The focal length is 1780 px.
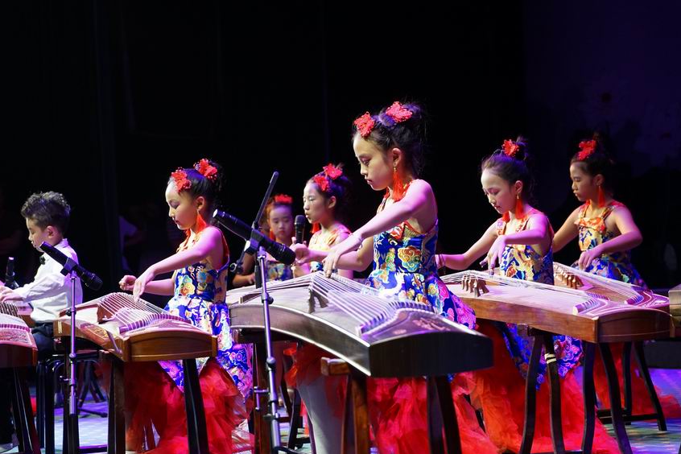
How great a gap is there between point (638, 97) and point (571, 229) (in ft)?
16.5

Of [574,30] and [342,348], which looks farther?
[574,30]

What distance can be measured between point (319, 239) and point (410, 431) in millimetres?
5139

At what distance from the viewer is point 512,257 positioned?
28.8 ft

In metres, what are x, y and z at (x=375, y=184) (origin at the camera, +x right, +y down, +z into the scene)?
(0.13, -0.16, 6.59)

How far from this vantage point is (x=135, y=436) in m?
7.45

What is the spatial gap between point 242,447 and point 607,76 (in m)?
8.87

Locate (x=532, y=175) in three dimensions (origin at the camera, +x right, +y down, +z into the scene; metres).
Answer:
(0.98, -0.26, 9.10)

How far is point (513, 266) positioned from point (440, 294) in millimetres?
2369

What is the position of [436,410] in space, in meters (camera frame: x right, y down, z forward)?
(0.27, 0.52, 5.03)

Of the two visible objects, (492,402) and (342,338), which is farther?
(492,402)

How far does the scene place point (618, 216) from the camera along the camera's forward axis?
10.6 metres

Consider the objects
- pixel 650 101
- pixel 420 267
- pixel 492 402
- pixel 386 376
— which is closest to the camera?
pixel 386 376

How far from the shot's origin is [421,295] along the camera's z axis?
249 inches

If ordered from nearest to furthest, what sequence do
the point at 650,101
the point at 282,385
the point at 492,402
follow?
1. the point at 492,402
2. the point at 282,385
3. the point at 650,101

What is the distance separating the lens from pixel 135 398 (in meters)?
7.34

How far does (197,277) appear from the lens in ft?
26.6

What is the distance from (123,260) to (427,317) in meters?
10.2

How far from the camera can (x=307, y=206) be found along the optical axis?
11.1m

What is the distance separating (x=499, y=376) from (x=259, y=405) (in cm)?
325

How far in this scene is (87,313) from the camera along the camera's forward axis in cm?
775

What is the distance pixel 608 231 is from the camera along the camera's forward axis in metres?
10.7

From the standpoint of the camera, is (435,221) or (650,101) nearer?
(435,221)
